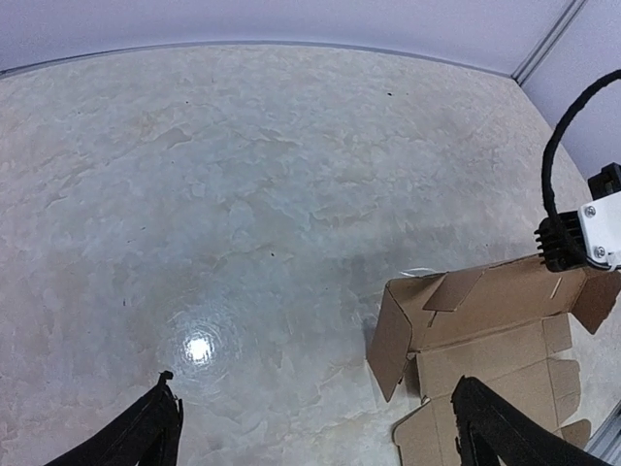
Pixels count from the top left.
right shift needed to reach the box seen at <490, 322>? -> Yes.
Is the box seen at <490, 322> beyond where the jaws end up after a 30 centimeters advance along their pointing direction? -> No.
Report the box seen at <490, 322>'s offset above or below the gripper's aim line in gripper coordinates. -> 12.7 centimeters down.
